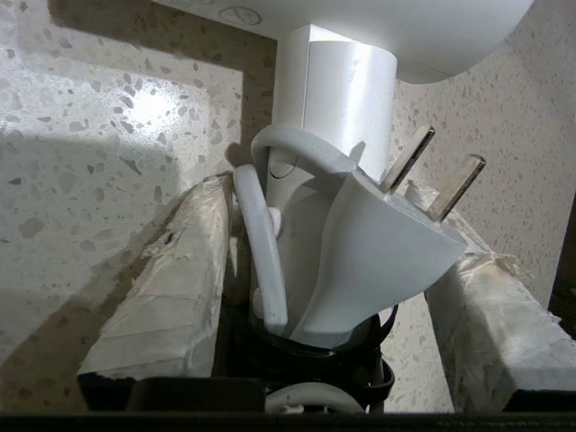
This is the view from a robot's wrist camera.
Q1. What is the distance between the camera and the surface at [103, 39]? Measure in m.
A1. 0.133 meters

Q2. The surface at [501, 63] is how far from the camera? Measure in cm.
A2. 25.9 centimeters

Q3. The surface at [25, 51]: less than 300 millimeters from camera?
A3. yes

